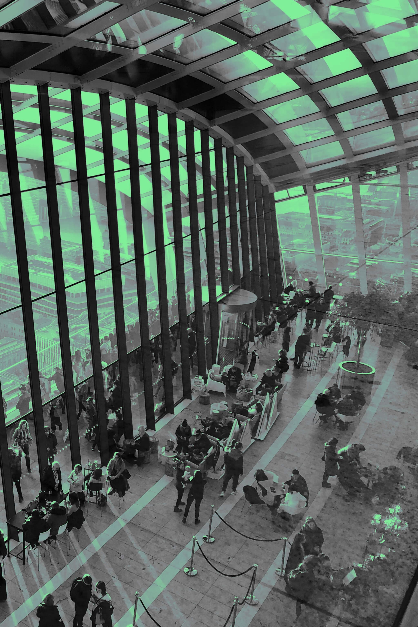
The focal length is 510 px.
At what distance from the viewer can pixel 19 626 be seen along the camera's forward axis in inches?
246

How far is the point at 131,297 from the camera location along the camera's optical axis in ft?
31.4

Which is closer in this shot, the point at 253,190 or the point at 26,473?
the point at 253,190

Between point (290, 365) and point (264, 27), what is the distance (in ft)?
14.8

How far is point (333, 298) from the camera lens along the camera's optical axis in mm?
7379

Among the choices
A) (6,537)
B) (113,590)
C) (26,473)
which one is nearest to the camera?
(113,590)

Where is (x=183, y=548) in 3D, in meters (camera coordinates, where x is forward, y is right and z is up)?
(6.54, -0.33, -2.99)

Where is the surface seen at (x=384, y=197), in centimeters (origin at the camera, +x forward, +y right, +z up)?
(723, 246, 163)

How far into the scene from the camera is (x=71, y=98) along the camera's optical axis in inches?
398

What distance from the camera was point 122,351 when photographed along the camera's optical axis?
32.1 feet

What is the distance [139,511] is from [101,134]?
7.34 meters

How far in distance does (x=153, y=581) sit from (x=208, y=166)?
18.7 feet

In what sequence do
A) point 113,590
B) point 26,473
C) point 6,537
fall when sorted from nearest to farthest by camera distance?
point 113,590, point 6,537, point 26,473

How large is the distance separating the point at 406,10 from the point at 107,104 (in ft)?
19.3

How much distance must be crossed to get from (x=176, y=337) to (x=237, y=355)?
1.03m

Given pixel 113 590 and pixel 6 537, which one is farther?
pixel 6 537

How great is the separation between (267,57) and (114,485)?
247 inches

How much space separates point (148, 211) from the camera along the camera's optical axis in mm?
9477

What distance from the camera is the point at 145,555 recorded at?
21.6 feet

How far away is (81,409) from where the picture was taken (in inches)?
417

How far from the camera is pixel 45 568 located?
22.0 feet

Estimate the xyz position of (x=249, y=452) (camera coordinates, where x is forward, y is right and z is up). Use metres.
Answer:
(7.00, 0.55, -1.89)
